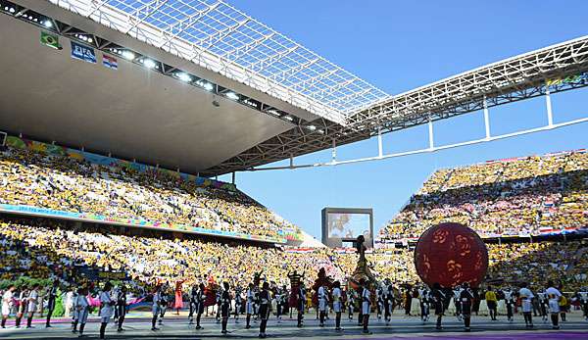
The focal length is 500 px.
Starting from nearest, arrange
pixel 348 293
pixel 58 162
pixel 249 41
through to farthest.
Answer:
pixel 348 293 < pixel 249 41 < pixel 58 162

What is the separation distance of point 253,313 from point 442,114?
23895 mm

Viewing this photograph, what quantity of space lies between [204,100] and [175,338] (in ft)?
84.7

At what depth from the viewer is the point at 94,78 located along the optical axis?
3359 cm

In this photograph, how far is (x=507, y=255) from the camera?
44.7 metres

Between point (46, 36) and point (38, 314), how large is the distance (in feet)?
50.0

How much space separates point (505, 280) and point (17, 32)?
124 ft

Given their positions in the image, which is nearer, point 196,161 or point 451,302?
point 451,302

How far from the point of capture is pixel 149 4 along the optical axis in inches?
1121

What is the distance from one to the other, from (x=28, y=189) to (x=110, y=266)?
8.31 m

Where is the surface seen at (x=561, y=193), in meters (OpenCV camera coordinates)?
(25.55, 2.25, 48.00)

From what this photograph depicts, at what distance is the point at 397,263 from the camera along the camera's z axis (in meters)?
48.7

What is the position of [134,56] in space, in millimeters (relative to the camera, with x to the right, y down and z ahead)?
(-10156, -7250, 32000)

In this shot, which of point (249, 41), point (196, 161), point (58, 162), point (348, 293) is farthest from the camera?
point (196, 161)

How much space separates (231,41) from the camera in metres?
33.1

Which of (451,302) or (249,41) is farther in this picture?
(249,41)

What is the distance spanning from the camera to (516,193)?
168 feet

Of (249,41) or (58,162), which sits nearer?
(249,41)

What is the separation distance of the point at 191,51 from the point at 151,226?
53.4ft

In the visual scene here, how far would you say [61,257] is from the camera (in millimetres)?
32344

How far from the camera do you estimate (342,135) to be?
45.8 m

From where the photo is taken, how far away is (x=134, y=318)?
25344 mm

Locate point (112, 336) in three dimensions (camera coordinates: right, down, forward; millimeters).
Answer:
(-5565, 5100, 15359)
